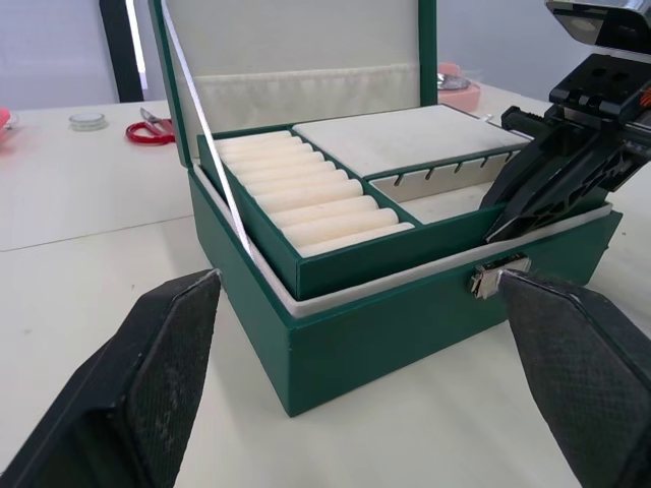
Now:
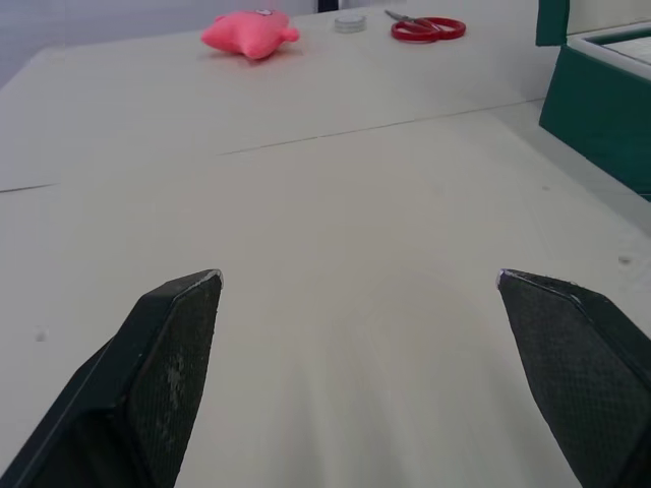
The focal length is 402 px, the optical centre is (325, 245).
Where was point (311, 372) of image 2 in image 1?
out of view
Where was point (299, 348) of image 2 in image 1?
out of view
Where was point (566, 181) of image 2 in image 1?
hidden
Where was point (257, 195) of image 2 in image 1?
out of view
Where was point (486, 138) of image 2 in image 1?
[133, 257]
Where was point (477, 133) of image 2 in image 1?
[127, 251]
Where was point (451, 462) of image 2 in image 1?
out of view
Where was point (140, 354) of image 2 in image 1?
on the gripper
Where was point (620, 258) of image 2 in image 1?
hidden
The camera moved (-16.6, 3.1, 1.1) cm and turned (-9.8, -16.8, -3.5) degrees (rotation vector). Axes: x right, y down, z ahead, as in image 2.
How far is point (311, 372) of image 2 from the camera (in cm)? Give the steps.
Same point in image 1: out of view, so can't triangulate
Depth by eye ≈ 16.3 cm
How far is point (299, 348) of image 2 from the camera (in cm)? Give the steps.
Same point in image 1: out of view, so can't triangulate
Depth by eye ≈ 17.3 cm
